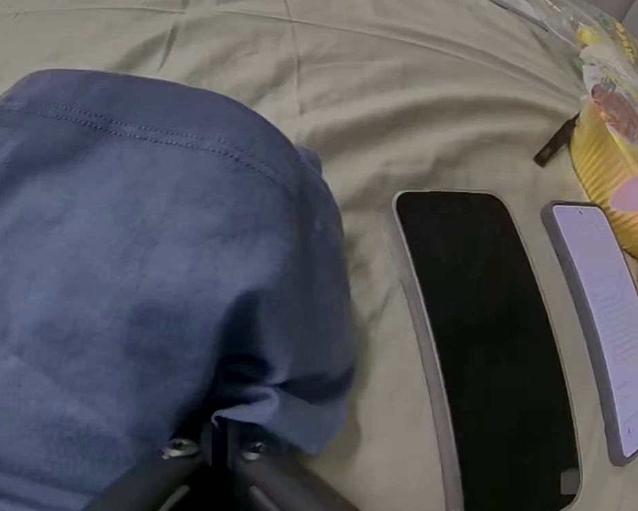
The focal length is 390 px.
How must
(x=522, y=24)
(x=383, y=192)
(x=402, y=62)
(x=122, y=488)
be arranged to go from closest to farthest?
(x=122, y=488), (x=383, y=192), (x=402, y=62), (x=522, y=24)

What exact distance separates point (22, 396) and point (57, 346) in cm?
2.2

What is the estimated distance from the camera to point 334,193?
0.183 meters

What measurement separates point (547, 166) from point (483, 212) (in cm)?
11.2

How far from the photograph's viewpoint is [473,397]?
0.147m

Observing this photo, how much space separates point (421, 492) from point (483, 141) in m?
0.205

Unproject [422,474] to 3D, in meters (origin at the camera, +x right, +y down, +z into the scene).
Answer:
(0.045, 0.086, 0.139)

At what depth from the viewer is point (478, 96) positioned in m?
0.263

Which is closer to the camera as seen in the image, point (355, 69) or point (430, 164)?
point (430, 164)

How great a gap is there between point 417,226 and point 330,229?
5.3 cm

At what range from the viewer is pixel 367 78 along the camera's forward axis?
0.766 feet

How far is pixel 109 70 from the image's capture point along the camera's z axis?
0.180m

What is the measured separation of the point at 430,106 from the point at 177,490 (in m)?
0.245

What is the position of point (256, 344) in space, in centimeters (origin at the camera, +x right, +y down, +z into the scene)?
(-1.7, 2.5, 10.8)

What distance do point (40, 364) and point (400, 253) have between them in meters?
0.149

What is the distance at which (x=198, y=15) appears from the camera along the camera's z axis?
0.224m

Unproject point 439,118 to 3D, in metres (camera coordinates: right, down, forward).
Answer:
(0.080, -0.086, 0.235)

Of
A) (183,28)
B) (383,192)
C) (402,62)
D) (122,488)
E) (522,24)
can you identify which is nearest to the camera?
(122,488)

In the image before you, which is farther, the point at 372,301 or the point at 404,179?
the point at 404,179

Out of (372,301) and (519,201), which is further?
(519,201)

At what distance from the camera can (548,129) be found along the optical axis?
11.12 inches

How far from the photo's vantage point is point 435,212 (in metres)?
0.185

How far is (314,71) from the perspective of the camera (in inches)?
8.77
